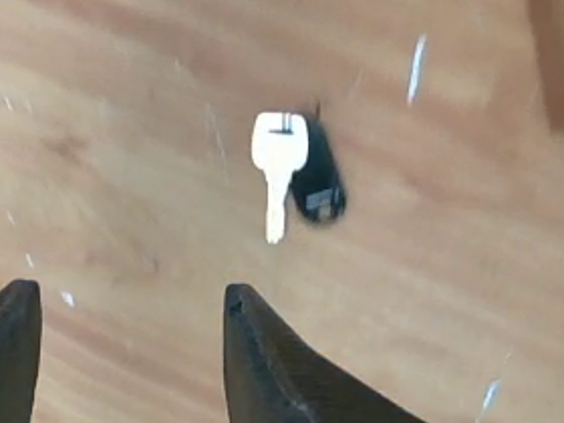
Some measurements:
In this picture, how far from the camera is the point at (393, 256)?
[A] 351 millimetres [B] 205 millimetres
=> [A]
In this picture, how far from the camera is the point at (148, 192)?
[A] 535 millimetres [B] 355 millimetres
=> [B]
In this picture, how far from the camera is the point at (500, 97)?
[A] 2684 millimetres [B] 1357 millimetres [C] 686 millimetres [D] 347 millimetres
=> [D]
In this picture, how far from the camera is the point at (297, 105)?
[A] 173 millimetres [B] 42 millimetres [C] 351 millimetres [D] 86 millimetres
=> [C]
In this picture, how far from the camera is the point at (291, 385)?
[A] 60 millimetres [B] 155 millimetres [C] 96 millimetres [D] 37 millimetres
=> [C]
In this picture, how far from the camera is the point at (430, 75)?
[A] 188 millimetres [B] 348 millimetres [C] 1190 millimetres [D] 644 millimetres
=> [B]
